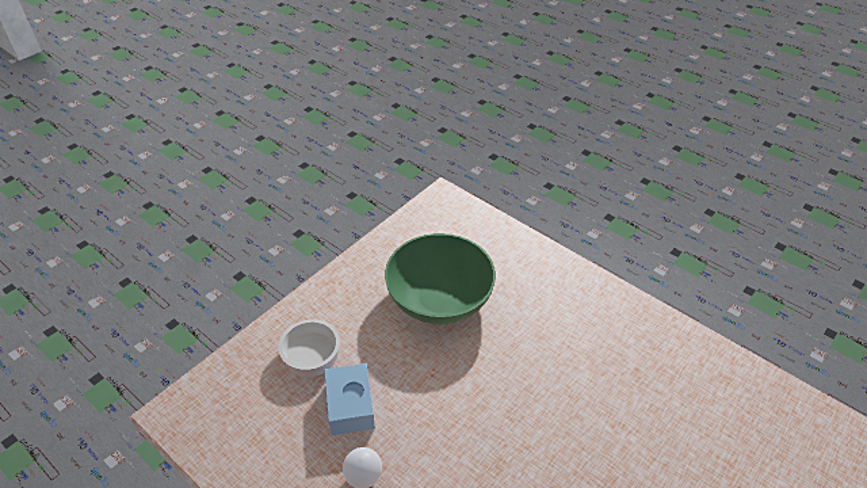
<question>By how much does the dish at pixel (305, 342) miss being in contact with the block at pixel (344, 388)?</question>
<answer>approx. 1 cm</answer>
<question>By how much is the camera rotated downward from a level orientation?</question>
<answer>approx. 46 deg</answer>
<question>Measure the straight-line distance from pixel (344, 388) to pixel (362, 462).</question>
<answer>approx. 10 cm</answer>
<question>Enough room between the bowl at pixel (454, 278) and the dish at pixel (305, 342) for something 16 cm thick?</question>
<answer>no</answer>
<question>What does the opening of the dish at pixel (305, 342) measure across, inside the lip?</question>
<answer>approx. 6 cm</answer>
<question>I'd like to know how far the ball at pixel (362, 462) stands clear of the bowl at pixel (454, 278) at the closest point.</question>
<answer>approx. 17 cm</answer>
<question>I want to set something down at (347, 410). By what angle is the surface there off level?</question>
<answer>approx. 0 deg</answer>
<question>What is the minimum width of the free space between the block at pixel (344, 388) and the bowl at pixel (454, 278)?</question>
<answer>approx. 8 cm</answer>
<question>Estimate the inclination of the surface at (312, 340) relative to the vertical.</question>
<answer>approx. 89 deg</answer>
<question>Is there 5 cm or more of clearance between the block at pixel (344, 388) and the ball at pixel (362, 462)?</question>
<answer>no</answer>
